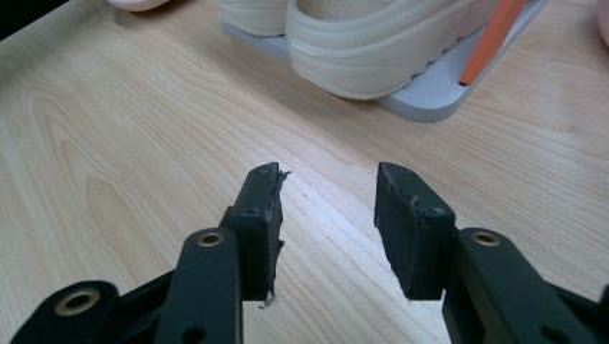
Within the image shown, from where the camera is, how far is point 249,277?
77 millimetres

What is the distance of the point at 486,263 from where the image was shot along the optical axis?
0.062 m

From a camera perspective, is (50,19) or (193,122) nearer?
(193,122)

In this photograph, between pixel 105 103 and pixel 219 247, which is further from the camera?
pixel 105 103

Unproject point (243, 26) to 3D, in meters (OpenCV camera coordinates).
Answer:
(-0.049, -0.119, 0.255)

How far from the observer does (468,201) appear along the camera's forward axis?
0.167 meters

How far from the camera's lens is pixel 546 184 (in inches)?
6.46

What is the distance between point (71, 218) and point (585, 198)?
31.2 centimetres

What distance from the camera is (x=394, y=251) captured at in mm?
89

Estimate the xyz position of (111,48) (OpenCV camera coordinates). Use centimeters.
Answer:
(-20.5, -13.2, 33.0)

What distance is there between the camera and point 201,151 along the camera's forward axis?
22.6 cm

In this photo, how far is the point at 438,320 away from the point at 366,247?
46 millimetres

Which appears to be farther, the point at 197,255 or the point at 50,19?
the point at 50,19

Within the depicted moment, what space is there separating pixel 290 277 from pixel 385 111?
4.90 inches

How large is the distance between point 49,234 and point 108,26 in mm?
261

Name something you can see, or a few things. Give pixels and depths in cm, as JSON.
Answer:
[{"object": "beige slippers", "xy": [381, 43], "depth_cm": 17.0}]

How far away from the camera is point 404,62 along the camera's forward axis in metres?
0.185

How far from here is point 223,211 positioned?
195 mm
